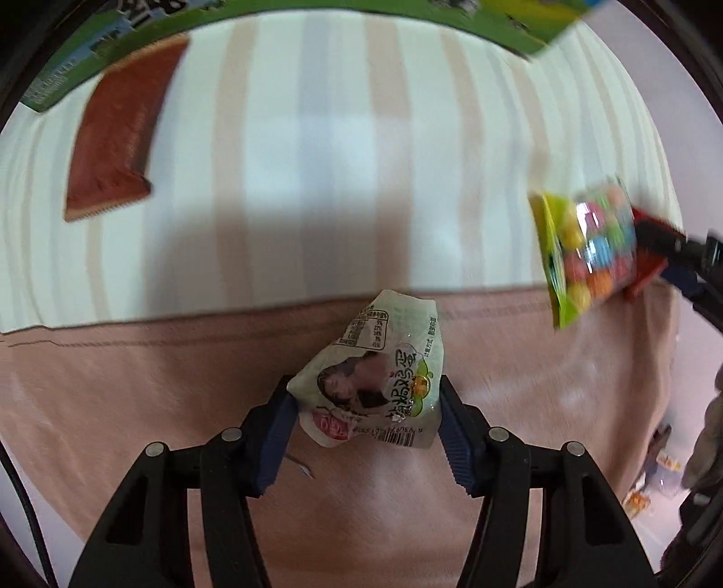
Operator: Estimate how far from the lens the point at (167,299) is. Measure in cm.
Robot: around 8.0cm
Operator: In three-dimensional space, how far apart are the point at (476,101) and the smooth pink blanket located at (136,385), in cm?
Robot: around 17.8cm
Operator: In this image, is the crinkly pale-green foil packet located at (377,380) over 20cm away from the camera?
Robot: no
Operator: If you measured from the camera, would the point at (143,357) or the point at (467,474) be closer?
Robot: the point at (467,474)
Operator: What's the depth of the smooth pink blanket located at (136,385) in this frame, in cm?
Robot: around 8.6cm
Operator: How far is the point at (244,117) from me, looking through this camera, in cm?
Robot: around 7.1cm
